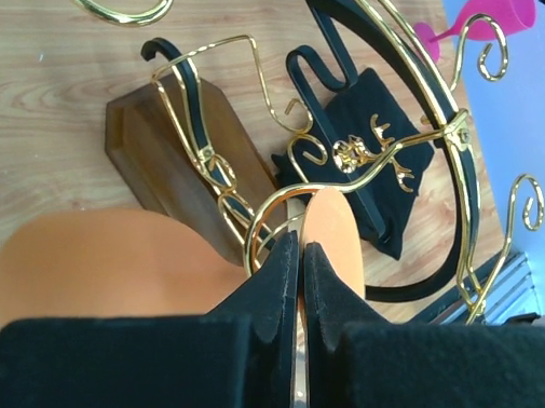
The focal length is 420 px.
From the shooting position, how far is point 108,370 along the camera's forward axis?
0.033 metres

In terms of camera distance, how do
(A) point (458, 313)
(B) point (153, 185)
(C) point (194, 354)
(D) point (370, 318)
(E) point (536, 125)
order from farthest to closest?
(E) point (536, 125) → (A) point (458, 313) → (B) point (153, 185) → (D) point (370, 318) → (C) point (194, 354)

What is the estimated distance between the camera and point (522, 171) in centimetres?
77.6

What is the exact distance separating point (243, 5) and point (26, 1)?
0.742ft

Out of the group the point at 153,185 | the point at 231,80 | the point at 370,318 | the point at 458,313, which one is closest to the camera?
the point at 370,318

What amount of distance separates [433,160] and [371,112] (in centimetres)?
20.4

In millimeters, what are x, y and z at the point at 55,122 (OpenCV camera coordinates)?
(-187, -71, 374)

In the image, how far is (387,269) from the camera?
58.7cm

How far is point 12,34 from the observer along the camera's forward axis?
36.2 centimetres

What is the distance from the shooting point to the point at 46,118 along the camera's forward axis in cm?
37.1

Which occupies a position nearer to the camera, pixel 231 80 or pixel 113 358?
pixel 113 358

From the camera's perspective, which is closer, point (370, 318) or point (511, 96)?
point (370, 318)

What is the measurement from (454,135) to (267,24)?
0.373 meters

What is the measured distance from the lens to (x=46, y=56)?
37.5 centimetres

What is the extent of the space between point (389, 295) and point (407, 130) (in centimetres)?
32.3

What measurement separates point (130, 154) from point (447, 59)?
23.89 inches

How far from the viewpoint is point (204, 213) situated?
0.420m

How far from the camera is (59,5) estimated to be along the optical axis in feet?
1.260

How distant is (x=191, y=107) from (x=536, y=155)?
0.679 meters

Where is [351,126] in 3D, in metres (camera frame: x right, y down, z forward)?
(0.097, -0.095, 0.510)

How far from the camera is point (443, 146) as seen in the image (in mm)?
216

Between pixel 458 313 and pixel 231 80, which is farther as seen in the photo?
pixel 458 313

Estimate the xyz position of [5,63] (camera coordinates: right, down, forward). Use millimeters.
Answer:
(-220, -117, 357)
